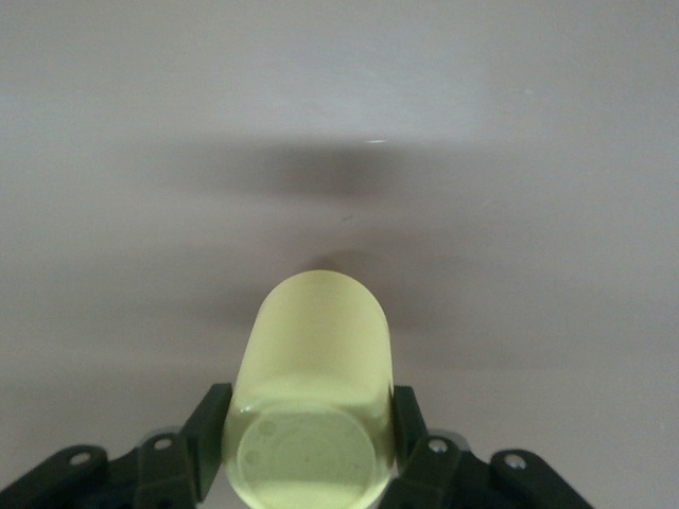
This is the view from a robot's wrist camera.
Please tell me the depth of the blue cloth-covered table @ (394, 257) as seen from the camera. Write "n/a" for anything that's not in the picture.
n/a

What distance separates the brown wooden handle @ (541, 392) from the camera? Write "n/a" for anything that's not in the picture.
n/a

